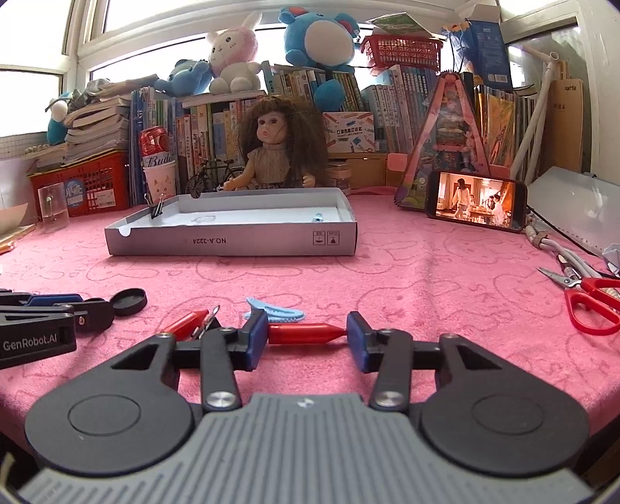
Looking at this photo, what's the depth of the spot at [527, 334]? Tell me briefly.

14.9cm, roughly.

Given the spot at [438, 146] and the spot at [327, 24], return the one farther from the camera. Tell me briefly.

The spot at [327, 24] lies farther out.

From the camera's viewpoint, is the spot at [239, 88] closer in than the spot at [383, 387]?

no

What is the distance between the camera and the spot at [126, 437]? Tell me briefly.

The camera is 3.8cm from the spot at [126, 437].

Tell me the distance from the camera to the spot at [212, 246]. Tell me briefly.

It's 29.6cm away.

